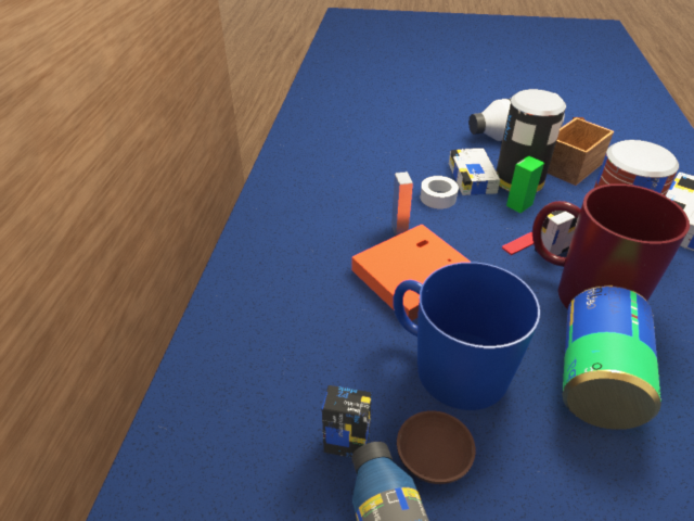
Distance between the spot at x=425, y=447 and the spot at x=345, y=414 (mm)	91
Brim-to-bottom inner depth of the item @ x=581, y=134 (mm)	50
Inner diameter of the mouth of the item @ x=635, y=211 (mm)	88
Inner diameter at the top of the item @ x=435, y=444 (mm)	60
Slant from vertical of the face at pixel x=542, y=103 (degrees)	90
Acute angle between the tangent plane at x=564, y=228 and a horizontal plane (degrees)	89
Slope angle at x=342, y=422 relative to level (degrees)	90
